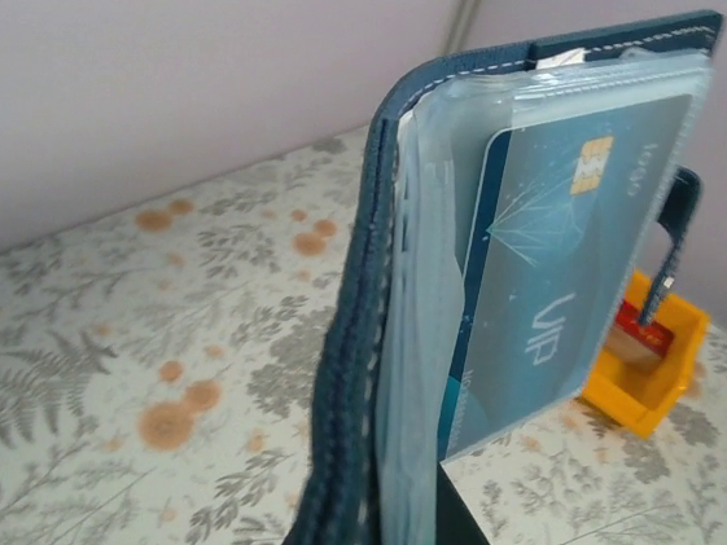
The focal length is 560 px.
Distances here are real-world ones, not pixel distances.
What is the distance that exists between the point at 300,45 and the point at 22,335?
44.9 cm

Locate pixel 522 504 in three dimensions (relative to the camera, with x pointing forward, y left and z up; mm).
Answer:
(504, -146, -212)

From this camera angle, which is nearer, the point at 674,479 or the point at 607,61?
the point at 607,61

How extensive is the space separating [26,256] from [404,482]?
0.61 m

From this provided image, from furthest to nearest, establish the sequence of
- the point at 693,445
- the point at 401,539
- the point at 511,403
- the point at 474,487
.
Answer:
1. the point at 693,445
2. the point at 474,487
3. the point at 511,403
4. the point at 401,539

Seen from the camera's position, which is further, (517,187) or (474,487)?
(474,487)

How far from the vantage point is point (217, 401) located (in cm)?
50.9

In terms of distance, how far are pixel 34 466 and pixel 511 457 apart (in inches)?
16.24

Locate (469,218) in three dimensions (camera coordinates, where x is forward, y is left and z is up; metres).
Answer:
(0.097, -0.019, 0.009)

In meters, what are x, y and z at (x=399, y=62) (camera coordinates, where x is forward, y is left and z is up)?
(0.874, -0.057, 0.325)

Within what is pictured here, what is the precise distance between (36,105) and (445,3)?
0.61 metres

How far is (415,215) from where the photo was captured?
0.281ft

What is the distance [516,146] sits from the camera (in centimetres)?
9.5

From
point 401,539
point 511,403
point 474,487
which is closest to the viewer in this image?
point 401,539

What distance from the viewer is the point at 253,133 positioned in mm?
736

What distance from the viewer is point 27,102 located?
50.0cm

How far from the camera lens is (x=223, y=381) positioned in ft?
1.73

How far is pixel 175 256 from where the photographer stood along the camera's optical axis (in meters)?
0.62

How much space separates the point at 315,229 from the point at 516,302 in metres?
0.60

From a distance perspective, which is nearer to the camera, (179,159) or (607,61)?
(607,61)

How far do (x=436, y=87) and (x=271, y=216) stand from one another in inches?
24.86

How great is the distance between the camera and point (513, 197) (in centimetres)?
10.0

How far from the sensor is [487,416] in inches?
5.28
